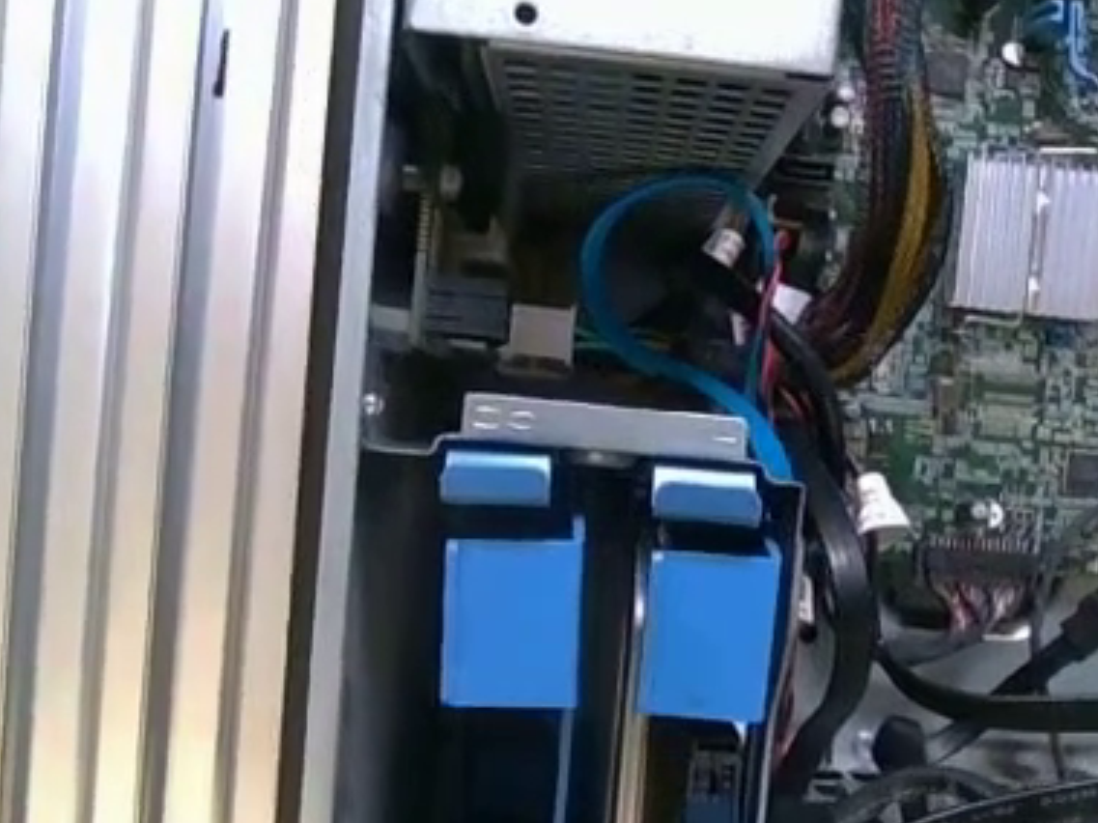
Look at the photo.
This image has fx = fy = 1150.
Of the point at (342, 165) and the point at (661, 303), the point at (661, 303) is lower.
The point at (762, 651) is 0.15 meters above the table.
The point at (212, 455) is 0.00 meters above the table.
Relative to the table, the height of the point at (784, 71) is 0.16 meters.
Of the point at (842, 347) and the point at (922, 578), the point at (922, 578) is lower.
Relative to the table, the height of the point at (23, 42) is 0.00 meters.
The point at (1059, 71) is 0.02 meters above the table.
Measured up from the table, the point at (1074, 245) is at 0.03 meters.
